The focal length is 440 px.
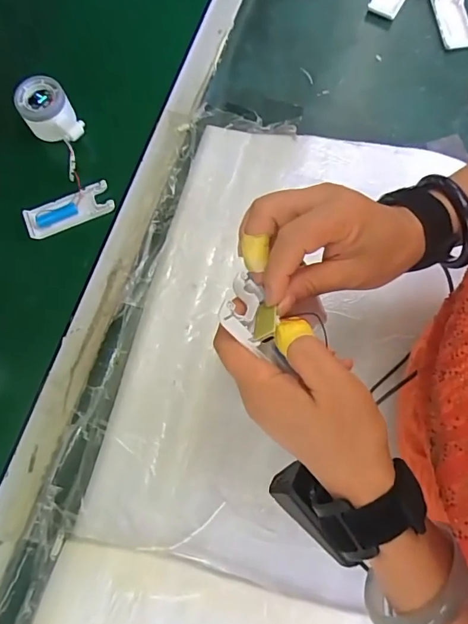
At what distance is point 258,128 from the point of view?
573mm

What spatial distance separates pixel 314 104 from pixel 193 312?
0.326 m

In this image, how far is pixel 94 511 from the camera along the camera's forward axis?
45.2 centimetres

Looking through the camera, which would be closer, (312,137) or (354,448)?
(354,448)

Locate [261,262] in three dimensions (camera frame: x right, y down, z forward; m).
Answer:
(0.017, -0.030, 0.275)

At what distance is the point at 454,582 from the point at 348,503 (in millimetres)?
72

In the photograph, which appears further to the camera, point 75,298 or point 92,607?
point 75,298

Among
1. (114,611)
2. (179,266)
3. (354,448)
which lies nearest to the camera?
(354,448)

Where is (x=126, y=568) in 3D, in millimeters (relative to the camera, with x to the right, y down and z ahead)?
(-105, 251, 435)

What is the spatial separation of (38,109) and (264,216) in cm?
41.1

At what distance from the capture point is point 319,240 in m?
0.254

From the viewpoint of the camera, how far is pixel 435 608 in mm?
239

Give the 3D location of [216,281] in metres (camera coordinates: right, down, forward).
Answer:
(-0.020, -0.035, 0.513)

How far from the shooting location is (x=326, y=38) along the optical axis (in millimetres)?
609

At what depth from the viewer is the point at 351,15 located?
2.018 ft

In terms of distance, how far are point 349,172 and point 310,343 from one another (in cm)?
36.4

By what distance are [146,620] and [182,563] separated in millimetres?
58

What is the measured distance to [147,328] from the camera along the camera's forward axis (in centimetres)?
50.2

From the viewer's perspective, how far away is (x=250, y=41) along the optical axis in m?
0.599

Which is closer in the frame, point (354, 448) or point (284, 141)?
point (354, 448)

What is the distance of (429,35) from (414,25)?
25mm

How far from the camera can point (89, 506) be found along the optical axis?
454 mm

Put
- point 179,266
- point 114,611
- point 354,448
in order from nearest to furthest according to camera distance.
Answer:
point 354,448 < point 114,611 < point 179,266
